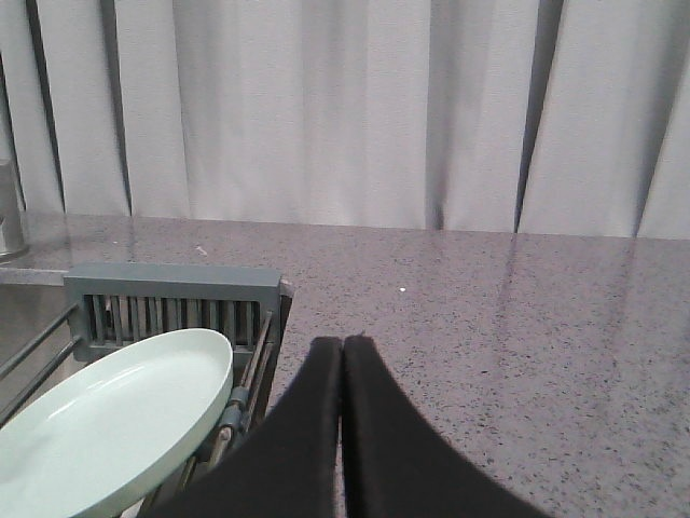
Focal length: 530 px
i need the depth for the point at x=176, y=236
It's about 0.621 m away.
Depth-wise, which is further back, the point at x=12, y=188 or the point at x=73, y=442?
I think the point at x=12, y=188.
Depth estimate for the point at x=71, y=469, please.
The depth is 0.333 m.
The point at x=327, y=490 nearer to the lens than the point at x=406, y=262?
Yes.
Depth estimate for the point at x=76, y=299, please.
I'd say 0.471 m.
